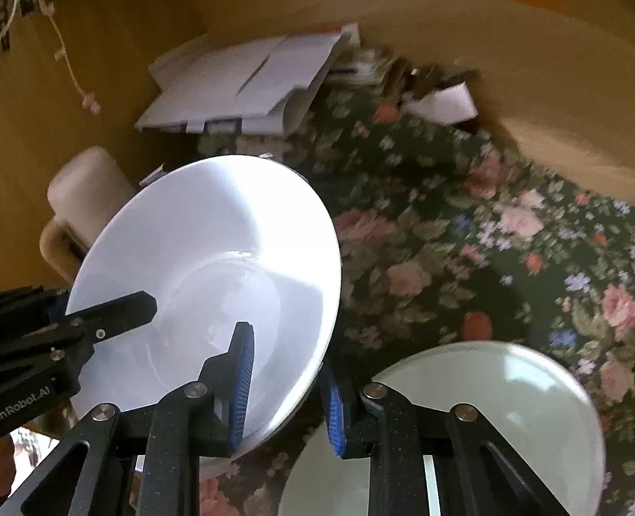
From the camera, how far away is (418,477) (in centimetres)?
5.0

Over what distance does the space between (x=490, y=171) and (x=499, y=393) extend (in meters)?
0.213

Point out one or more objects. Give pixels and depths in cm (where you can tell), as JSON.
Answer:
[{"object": "floral-clothed desk", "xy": [486, 248], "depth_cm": 23.8}, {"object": "pale green plate", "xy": [523, 417]}]

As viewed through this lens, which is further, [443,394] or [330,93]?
[330,93]

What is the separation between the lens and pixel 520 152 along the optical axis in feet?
0.977

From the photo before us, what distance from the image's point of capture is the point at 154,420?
60mm

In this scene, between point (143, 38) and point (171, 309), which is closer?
point (171, 309)

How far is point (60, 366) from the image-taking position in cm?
8.1

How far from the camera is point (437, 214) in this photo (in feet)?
0.890

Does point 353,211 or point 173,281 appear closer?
point 173,281

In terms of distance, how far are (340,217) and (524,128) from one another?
254mm

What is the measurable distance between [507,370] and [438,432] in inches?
4.60

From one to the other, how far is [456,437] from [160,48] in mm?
452

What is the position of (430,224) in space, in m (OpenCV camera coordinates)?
(0.105, -0.031, 0.266)

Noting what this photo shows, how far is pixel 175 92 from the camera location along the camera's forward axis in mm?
281

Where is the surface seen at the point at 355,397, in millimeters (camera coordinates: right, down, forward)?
(12, 39, 79)

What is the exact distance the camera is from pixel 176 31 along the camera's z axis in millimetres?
294

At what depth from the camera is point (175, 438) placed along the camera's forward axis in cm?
5.5
